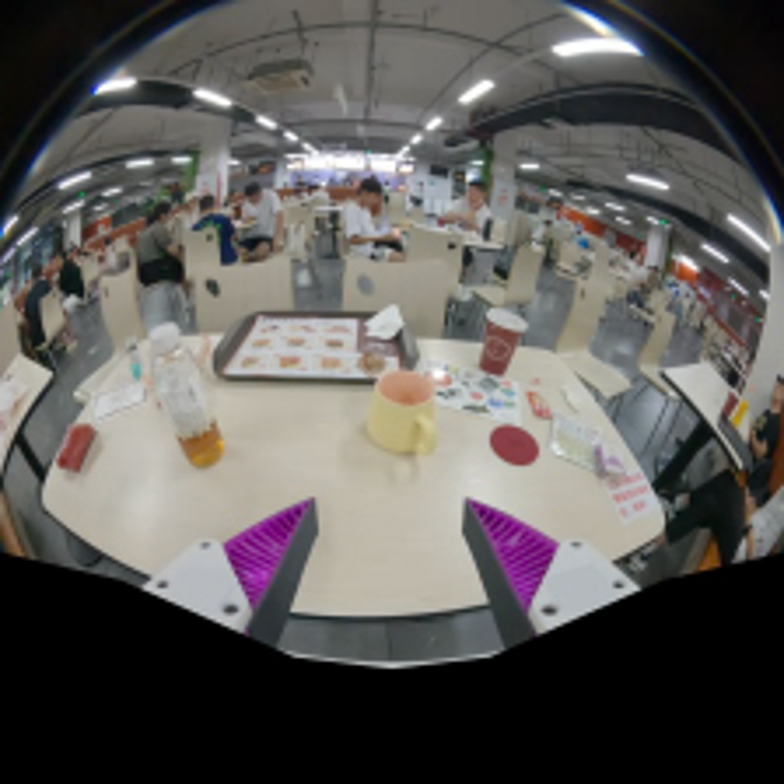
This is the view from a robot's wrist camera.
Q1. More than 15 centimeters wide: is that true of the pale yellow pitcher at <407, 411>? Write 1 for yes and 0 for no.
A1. 0

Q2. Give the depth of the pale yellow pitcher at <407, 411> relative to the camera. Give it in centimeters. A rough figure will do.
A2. 40 centimeters

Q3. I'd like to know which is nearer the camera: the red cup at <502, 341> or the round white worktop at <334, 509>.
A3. the round white worktop

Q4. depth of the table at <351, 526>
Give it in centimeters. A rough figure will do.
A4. 34 centimeters

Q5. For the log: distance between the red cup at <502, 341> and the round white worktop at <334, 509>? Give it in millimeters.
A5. 453 millimeters

